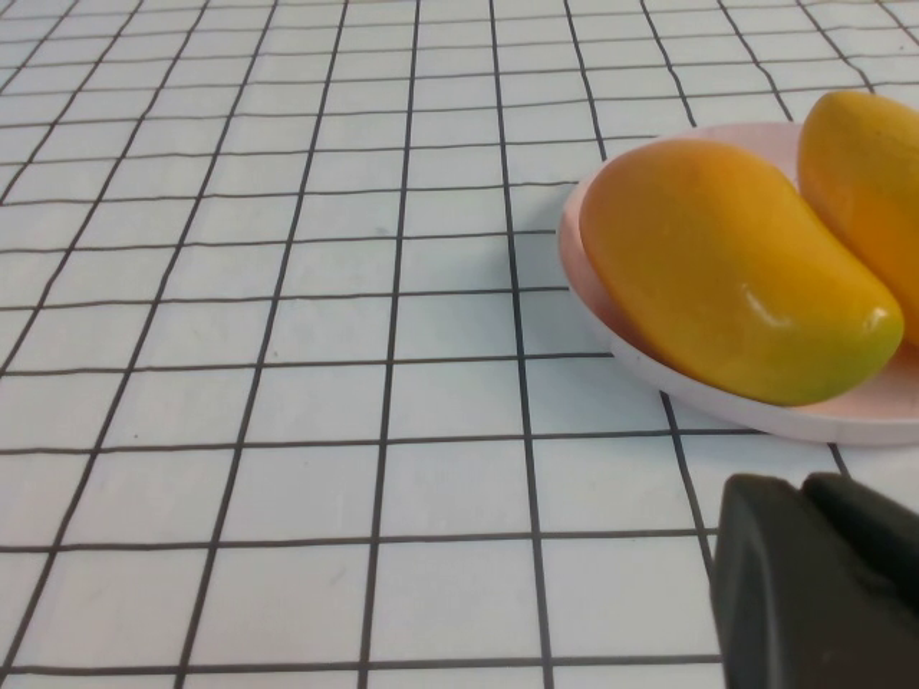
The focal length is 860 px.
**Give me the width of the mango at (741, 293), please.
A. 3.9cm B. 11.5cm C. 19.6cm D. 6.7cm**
D.

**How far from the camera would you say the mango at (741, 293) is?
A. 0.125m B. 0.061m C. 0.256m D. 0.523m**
C.

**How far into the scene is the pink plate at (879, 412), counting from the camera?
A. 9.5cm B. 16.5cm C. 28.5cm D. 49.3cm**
C.

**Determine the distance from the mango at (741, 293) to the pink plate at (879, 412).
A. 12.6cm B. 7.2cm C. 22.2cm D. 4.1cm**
B.

